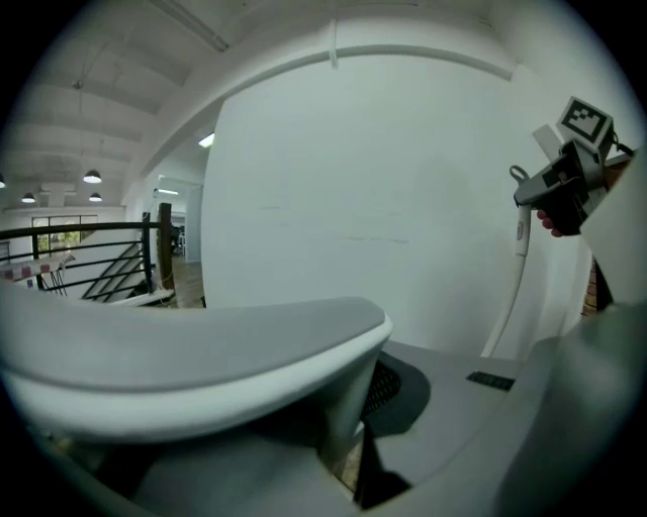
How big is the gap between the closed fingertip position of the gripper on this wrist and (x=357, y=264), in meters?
0.577

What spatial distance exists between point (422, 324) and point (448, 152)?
79.4 centimetres

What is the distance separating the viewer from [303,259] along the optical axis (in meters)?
0.745

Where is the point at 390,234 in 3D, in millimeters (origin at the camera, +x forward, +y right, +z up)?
(614, 282, 98)

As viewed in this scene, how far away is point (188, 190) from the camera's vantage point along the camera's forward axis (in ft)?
10.878

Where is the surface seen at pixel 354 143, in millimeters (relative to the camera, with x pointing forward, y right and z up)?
(611, 140, 535)

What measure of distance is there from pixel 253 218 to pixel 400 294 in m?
0.863

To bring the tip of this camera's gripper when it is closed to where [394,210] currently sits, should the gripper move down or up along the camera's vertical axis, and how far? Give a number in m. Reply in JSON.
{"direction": "up", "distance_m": 0.254}

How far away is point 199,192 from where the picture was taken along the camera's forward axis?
3523 millimetres

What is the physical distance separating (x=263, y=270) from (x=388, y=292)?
66.4 cm

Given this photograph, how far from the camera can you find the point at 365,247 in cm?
65.2

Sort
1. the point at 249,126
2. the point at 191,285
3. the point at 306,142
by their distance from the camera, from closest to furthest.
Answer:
the point at 306,142, the point at 249,126, the point at 191,285

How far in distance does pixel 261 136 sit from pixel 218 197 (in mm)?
495

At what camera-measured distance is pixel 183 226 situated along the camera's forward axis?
3.636 m

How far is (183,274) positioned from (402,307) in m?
4.032

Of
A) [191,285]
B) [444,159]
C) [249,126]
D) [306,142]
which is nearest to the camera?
[444,159]

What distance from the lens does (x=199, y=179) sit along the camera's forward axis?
3256 millimetres

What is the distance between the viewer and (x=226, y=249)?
90.9 cm

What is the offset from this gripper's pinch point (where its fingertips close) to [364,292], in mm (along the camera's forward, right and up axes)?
(560, 174, -105)

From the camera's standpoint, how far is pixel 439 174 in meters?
0.519

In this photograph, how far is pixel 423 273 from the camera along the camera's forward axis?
58.6cm

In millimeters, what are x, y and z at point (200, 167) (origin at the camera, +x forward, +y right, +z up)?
(3044, -3292, 2421)

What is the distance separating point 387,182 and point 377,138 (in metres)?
0.224

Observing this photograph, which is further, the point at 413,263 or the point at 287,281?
the point at 287,281

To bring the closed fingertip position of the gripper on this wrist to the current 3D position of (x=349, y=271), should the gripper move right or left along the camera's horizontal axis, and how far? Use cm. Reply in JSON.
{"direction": "right", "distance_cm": 10.5}

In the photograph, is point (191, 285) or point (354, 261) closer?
point (354, 261)

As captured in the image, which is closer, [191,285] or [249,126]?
[249,126]
